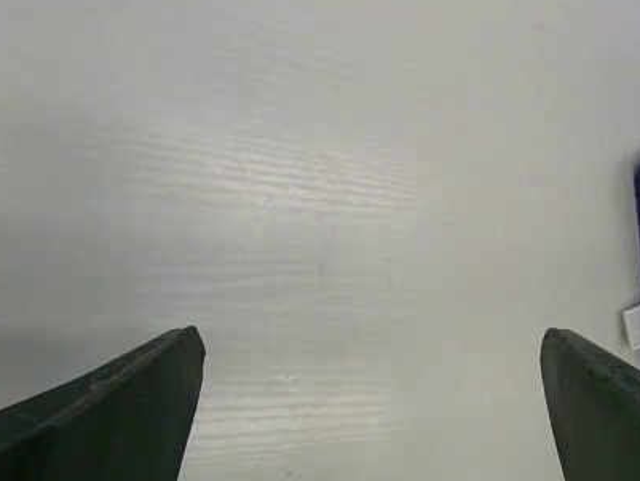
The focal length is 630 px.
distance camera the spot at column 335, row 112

23.6 centimetres

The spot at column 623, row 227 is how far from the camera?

33.2 centimetres

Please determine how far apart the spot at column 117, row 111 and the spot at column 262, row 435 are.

11.9 centimetres

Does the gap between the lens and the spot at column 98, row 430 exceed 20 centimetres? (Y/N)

N

